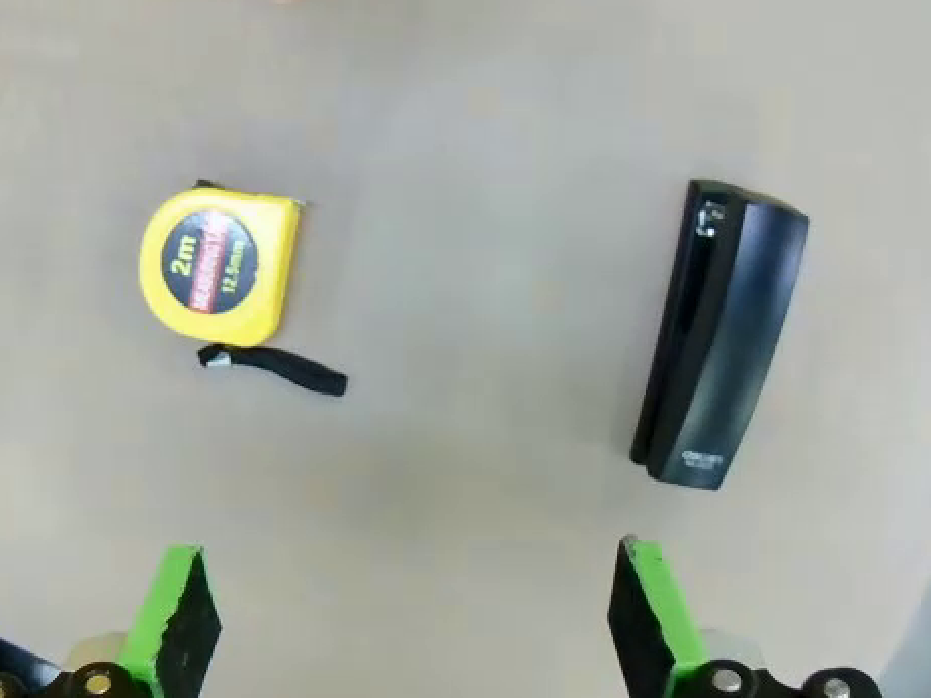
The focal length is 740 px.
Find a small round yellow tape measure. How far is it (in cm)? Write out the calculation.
Location: (215, 243)
Edge pixels: (203, 338), (226, 190)
Apparent span = √((226 - 203)² + (338 - 190)²) = 150 px
Real span ≈ 5.7 cm
Depth = focal length × real span / apparent span = 740 × 5.7 / 150 = 28.1 cm
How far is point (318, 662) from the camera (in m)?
0.32
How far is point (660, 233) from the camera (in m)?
0.28
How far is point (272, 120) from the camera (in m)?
0.28
